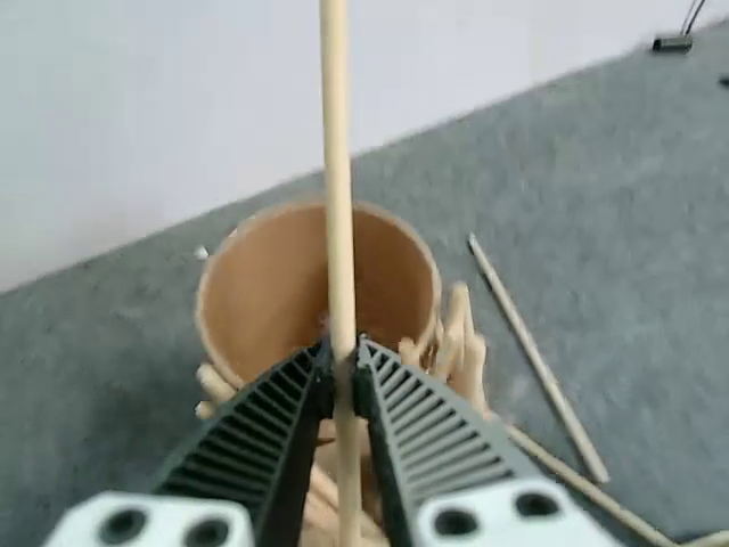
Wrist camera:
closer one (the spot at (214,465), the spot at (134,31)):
the spot at (214,465)
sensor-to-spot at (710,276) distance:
350 mm
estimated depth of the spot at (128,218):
418 mm
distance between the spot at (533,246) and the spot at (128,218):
320 mm
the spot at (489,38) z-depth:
457 mm
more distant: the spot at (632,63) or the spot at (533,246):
the spot at (632,63)
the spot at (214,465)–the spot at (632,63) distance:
571 mm
